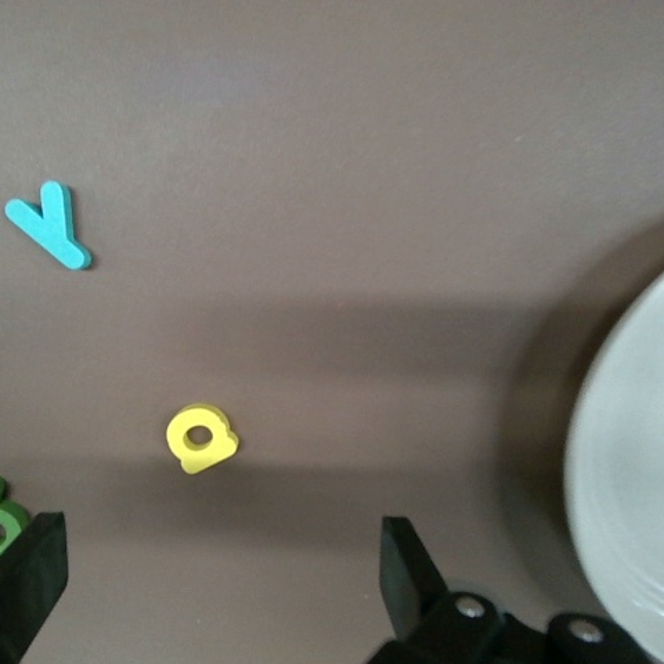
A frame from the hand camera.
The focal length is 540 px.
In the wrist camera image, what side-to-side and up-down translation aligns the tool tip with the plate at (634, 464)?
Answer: 159 millimetres to the right, then 2 millimetres up
